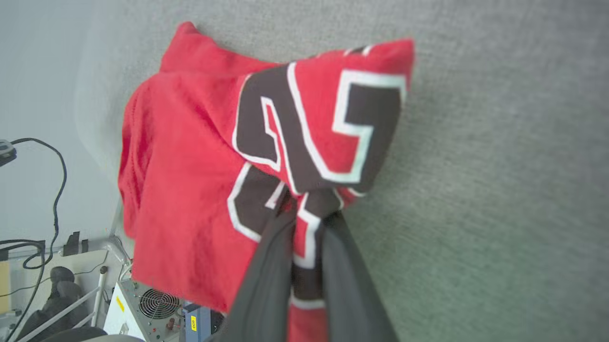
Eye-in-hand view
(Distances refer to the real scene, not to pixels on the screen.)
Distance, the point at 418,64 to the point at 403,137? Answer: 34 mm or so.
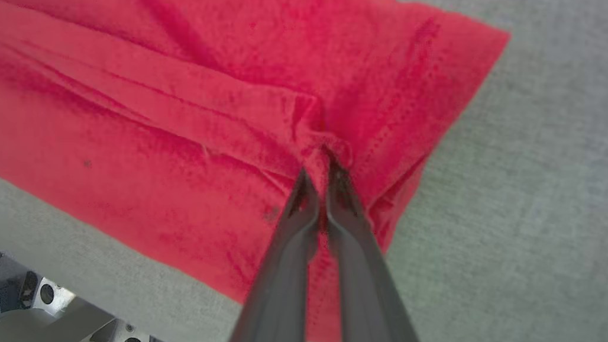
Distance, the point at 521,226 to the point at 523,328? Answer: 41 mm or so.
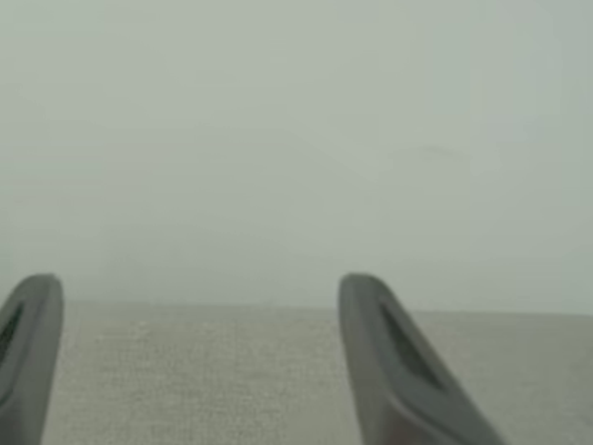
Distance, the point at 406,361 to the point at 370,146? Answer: 557 mm or so.
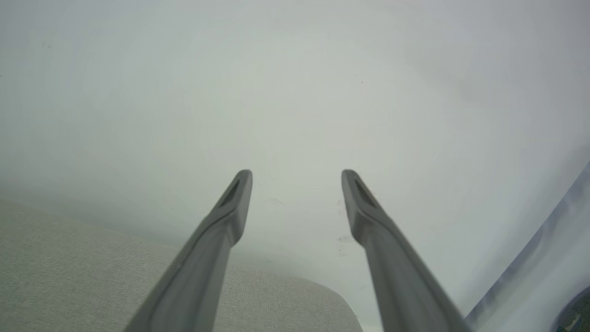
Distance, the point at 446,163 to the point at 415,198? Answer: 111 mm or so.
